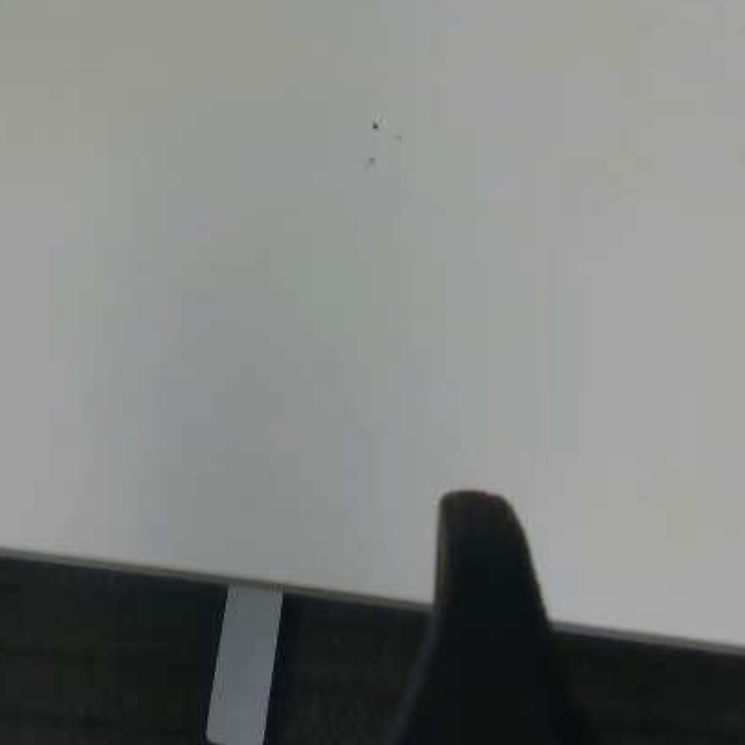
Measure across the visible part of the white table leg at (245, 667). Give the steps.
Real size ≈ 6.2 cm
Edges: (217, 664), (272, 671)
Size in the image = √((272 − 217)² + (671 − 664)²) = 55 px
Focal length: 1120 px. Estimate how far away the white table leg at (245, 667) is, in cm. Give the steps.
Distance = focal length × real size ÷ size in the image = 1120 × 6.2 ÷ 55 = 126.3 cm
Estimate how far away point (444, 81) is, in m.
0.579
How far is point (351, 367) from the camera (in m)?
0.508
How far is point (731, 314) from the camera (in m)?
0.514
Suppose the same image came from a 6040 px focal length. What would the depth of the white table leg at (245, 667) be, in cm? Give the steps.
Distance = focal length × real size ÷ size in the image = 6040 × 6.2 ÷ 55 = 680.9 cm
